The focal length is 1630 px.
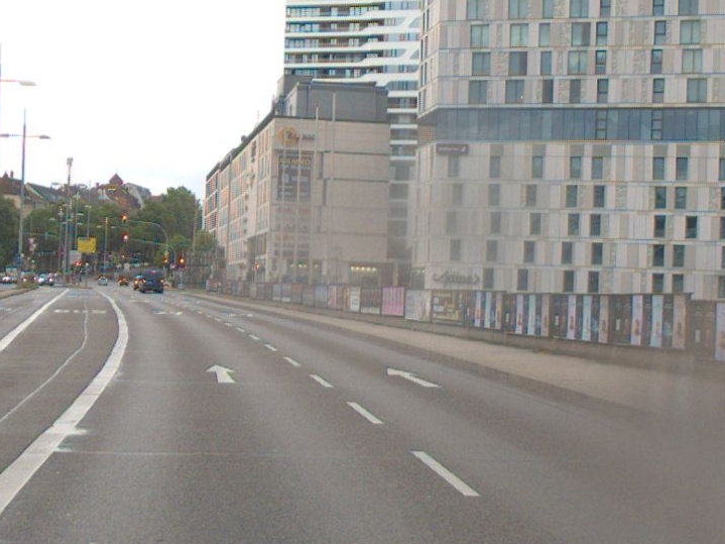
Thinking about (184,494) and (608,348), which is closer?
(184,494)

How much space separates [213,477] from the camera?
43.1 feet

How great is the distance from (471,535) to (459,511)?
116 centimetres

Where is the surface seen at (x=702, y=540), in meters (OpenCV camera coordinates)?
(2.18, 1.65, 10.67)

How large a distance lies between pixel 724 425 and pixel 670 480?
416 centimetres

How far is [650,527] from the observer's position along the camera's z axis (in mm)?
11088

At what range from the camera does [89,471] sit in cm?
1329

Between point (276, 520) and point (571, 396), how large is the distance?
496 inches

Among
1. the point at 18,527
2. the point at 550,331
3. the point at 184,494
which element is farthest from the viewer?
the point at 550,331

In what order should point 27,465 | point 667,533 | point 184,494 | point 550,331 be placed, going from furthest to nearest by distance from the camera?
point 550,331 → point 27,465 → point 184,494 → point 667,533

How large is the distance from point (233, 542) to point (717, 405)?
12.3 m

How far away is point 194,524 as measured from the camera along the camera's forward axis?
1047 centimetres

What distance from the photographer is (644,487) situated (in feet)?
43.9

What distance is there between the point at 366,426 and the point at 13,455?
16.9ft

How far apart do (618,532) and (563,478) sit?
9.37 feet

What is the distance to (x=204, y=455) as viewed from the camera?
48.4 ft

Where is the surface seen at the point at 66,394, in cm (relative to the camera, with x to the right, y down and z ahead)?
(-415, 162, 2254)

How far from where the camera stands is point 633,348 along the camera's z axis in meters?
29.4

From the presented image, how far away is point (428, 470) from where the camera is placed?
14.0 metres

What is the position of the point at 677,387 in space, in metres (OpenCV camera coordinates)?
(4.65, 1.63, 24.55)

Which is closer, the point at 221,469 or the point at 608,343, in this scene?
the point at 221,469

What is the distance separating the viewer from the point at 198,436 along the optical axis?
16.7 m
